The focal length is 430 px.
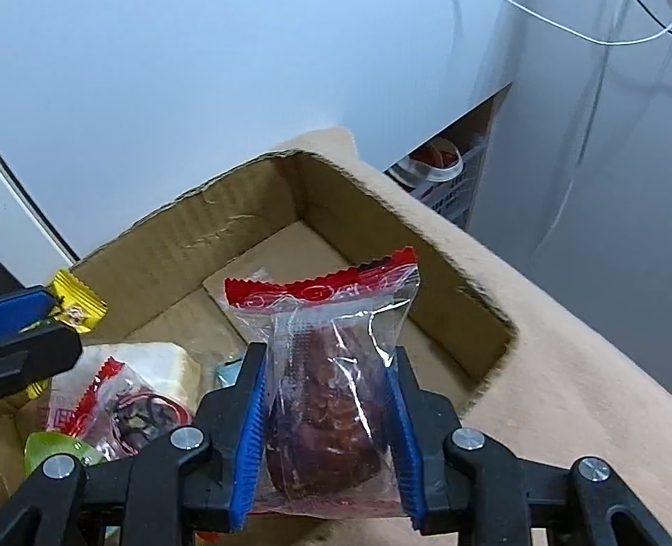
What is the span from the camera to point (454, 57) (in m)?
0.433

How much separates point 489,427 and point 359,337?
0.455 feet

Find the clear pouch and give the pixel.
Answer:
(324, 373)

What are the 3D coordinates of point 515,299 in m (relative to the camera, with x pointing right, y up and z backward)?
(0.103, -0.016, -0.230)

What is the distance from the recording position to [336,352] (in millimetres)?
90

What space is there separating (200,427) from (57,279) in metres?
0.093

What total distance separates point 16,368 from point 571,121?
2.201 ft

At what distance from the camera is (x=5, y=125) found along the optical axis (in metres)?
0.170

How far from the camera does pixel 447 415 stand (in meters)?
0.087

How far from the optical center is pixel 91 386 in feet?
0.514

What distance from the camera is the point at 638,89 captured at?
1.365 ft

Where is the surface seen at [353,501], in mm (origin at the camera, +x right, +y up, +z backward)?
(5, -55, -93)

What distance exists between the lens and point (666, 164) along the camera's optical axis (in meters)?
0.441

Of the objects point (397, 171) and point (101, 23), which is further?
point (397, 171)

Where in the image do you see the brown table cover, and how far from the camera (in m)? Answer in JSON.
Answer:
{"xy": [630, 435], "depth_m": 0.179}

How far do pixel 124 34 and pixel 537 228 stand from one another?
0.717 meters

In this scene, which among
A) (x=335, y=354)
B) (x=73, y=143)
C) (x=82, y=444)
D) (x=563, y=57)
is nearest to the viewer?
(x=335, y=354)

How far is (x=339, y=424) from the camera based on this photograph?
86mm

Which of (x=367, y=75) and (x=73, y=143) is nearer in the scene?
(x=73, y=143)
